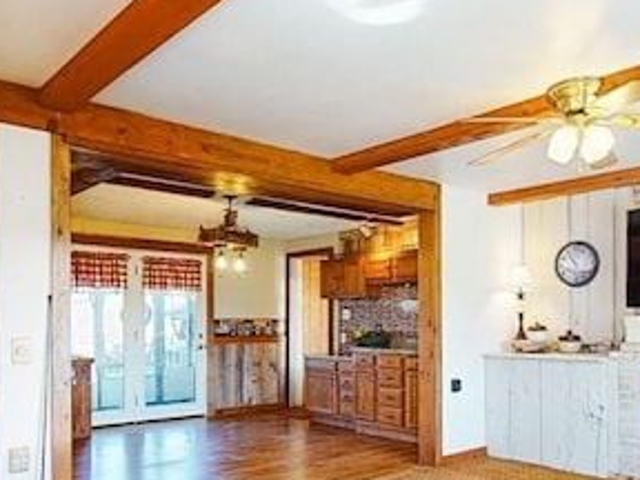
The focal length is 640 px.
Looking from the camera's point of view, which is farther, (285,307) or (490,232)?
(285,307)

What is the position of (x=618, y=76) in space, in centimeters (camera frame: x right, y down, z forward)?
(142, -76, 310)

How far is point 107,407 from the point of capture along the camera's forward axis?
734 cm

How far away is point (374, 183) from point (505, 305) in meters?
1.88

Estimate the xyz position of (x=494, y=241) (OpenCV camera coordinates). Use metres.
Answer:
(1.62, 0.03, 5.89)

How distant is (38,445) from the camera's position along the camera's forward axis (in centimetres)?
325

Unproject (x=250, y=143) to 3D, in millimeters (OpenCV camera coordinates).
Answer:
(-450, -605, 4291)

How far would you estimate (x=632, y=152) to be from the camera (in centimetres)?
454

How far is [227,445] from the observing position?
20.2 feet

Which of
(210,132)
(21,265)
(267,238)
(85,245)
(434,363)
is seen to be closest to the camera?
(21,265)

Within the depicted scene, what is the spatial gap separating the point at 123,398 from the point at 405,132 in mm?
5129

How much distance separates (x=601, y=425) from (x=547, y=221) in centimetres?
194

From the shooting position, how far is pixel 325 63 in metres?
3.05

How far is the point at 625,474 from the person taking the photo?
4.58 metres

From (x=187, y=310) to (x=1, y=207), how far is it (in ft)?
16.7

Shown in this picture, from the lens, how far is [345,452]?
230 inches

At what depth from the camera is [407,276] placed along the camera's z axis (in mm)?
7219

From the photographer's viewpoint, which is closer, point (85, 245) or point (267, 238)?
point (85, 245)

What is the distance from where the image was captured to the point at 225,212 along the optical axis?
6766mm

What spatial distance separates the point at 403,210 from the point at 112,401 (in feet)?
14.0

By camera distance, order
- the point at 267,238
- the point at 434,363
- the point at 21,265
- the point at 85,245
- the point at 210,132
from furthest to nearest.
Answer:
the point at 267,238, the point at 85,245, the point at 434,363, the point at 210,132, the point at 21,265

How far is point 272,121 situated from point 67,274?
1451 mm

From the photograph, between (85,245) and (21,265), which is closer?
(21,265)
